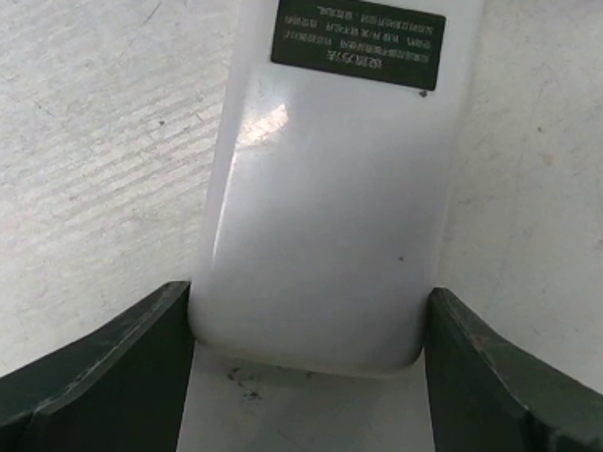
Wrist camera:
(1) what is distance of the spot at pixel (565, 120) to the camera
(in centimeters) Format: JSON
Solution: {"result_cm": 15.7}
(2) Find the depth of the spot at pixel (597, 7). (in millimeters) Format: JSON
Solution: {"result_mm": 157}
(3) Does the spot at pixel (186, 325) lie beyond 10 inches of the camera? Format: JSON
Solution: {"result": false}
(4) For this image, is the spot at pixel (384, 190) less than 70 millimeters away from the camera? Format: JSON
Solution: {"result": false}
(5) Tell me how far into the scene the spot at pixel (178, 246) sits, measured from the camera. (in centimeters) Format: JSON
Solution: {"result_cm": 15.4}
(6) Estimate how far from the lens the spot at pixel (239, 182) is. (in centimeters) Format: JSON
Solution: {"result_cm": 13.6}
